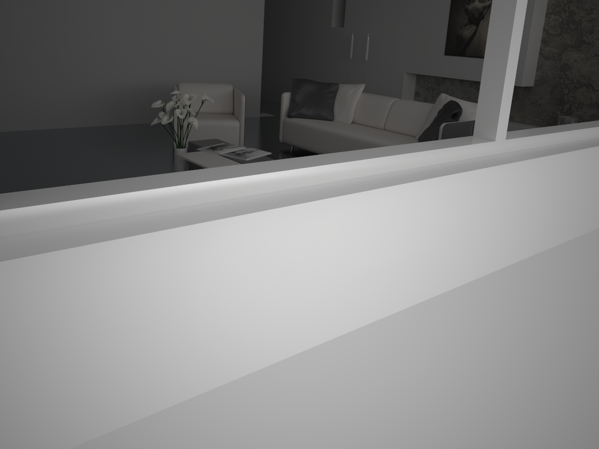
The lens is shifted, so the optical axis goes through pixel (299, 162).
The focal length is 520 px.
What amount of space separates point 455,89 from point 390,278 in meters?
5.41

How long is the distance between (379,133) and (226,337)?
12.2 ft

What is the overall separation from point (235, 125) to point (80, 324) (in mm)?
4095

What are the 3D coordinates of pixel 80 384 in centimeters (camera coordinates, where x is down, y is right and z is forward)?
(69, -69, 161)

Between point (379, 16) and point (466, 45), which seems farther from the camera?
point (379, 16)

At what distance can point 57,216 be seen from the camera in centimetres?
114

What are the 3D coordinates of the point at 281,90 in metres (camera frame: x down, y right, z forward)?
(-1.41, -0.35, 10.14)

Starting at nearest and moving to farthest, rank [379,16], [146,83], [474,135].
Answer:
[474,135] → [146,83] → [379,16]

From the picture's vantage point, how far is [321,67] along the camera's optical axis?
30.0 feet

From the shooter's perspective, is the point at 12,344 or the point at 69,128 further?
the point at 69,128

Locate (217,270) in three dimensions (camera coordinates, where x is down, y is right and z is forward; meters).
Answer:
(0.38, -0.29, 1.84)

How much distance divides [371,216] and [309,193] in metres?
0.84

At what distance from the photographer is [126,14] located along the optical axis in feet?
21.9

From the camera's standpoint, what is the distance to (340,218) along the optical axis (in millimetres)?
2174

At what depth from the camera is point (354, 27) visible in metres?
8.40

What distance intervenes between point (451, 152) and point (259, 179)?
0.90m

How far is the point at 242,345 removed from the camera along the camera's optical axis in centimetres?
200

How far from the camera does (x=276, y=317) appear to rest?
6.80 ft

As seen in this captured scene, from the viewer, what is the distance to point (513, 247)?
3.21 metres

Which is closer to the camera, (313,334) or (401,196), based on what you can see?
(313,334)

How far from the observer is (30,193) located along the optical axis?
119 cm

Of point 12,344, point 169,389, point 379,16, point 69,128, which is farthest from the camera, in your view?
point 379,16

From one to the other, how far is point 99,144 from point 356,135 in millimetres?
2878
